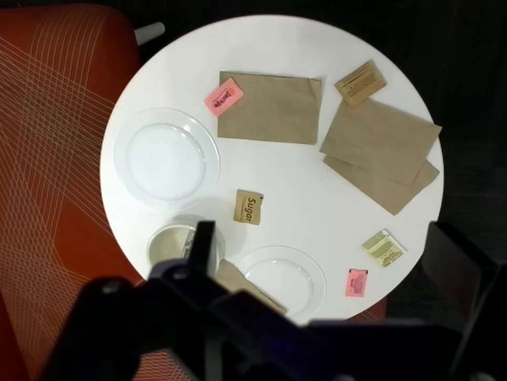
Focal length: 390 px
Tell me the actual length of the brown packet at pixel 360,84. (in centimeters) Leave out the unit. 6.7
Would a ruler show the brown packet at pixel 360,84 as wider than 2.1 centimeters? Yes.
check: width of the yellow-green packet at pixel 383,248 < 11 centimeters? Yes.
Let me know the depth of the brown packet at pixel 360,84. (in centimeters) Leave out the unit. 60.5
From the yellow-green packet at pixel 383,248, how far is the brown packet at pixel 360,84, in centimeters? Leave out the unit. 30.5
